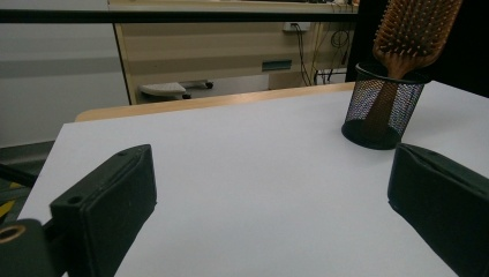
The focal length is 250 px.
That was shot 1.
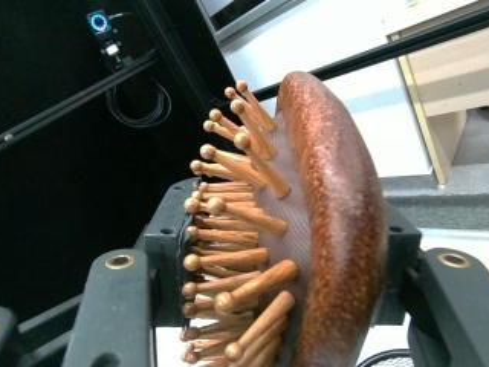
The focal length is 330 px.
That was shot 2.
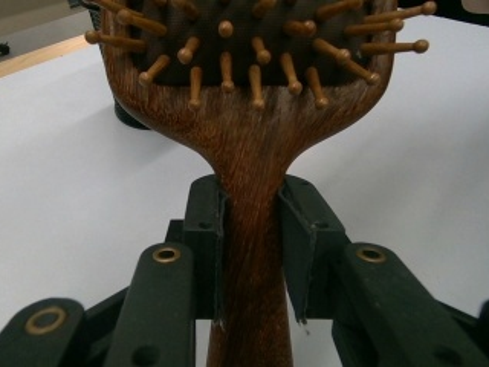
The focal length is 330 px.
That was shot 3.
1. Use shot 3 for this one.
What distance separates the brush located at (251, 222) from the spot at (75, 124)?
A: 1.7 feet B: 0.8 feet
B
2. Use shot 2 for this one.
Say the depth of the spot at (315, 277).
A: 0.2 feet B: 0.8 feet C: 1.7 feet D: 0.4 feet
A
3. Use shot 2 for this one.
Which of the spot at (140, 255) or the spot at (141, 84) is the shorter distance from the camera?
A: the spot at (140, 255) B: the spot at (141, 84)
A
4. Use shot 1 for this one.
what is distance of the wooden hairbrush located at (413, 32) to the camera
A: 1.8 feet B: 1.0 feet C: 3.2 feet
B
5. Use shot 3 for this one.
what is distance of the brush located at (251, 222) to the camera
0.3 feet.
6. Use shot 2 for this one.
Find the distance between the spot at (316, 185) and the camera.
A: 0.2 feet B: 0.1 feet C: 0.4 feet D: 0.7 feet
A
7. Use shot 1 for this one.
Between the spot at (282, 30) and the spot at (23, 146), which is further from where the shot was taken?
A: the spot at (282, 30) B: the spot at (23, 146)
A
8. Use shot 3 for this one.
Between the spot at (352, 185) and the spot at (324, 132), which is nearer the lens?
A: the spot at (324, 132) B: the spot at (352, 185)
A
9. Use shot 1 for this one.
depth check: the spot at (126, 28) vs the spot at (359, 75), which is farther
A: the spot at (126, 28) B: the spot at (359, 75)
A
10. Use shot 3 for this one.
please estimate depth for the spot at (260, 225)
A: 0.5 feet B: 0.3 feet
B
